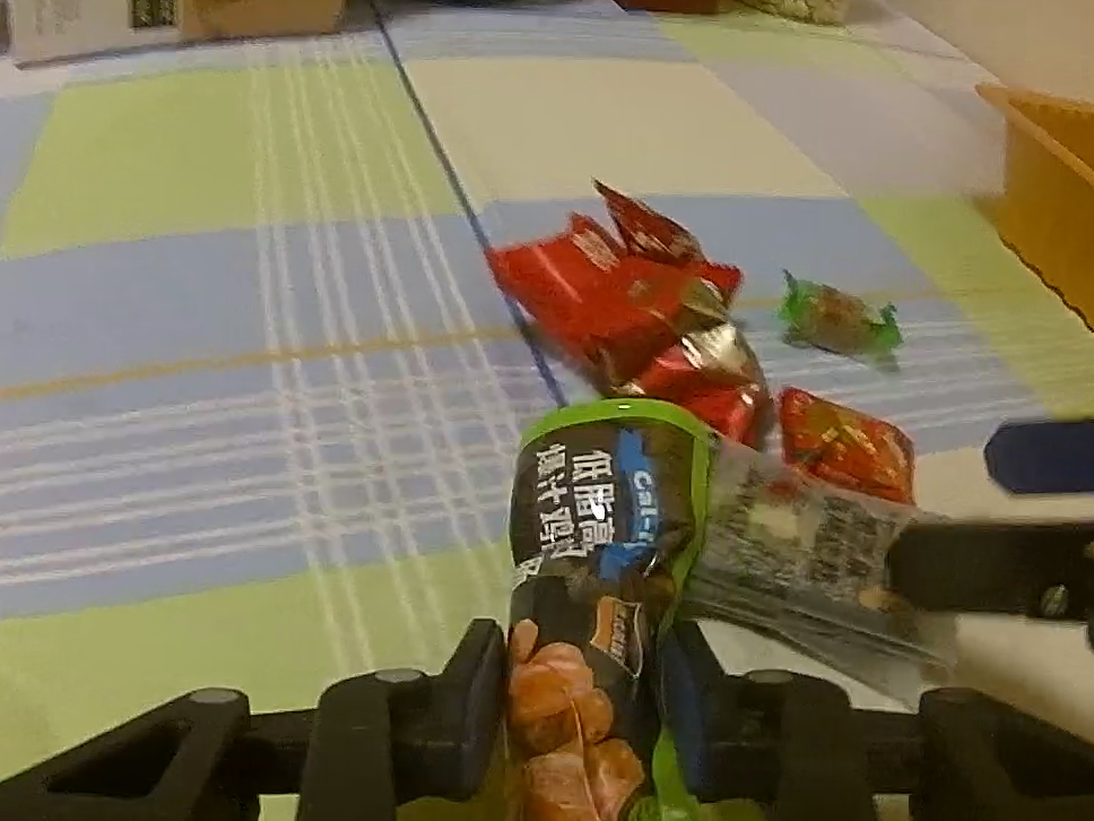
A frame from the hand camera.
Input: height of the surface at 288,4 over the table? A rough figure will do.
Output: Its height is 19mm.
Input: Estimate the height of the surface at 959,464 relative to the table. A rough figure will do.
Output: It's 0mm up.
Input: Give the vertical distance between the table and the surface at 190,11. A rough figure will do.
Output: Its height is 21mm.
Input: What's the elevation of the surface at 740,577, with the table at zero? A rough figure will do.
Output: It's 19mm up.
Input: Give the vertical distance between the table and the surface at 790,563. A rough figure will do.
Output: Its height is 22mm.
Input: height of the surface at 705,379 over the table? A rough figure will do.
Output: Its height is 26mm.
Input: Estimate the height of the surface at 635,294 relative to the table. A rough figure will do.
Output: It's 31mm up.
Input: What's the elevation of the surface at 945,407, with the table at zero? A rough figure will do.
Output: Its height is 0mm.
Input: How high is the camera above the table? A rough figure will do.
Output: The camera is at 164mm.
